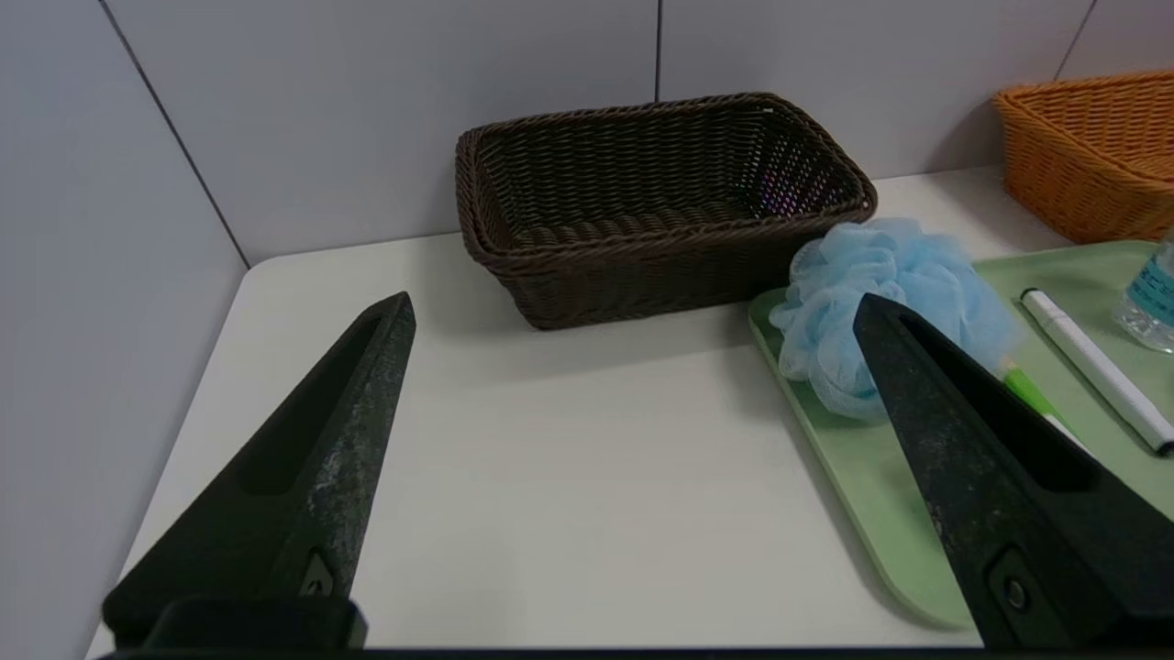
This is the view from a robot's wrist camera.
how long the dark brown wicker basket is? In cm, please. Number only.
29.3

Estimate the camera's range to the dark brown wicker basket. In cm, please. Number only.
56.8

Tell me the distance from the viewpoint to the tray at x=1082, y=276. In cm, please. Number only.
47.7

